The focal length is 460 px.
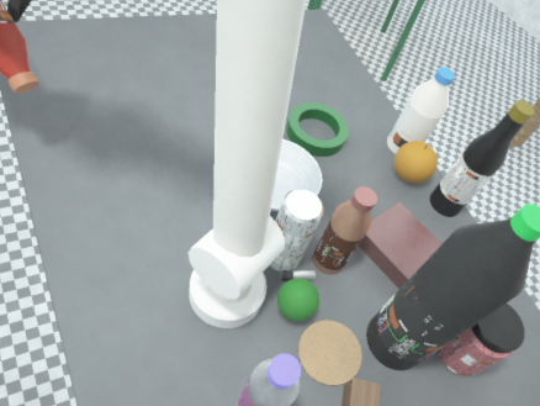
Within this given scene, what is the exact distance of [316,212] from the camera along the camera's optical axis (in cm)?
57.1

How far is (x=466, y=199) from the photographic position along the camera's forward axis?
74.9 centimetres

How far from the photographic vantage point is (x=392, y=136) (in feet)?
2.787

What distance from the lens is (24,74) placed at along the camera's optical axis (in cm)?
59.0

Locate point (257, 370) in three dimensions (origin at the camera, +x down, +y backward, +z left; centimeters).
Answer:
(16.8, -46.2, 1.3)

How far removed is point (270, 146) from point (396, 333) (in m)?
0.309

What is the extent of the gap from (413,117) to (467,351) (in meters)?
0.403

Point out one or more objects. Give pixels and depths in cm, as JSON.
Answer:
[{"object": "block", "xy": [360, 399], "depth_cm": 54.1}, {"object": "bottle", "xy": [344, 232], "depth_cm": 59.1}]

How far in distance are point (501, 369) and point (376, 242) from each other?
25.9cm

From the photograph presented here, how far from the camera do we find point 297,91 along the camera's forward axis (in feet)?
2.967

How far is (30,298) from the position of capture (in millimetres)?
1247

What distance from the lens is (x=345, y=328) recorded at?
62.7cm

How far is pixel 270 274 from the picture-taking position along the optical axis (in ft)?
2.169

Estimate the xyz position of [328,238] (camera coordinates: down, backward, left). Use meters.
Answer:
(0.048, -0.624, -0.080)

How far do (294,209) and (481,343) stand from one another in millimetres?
290
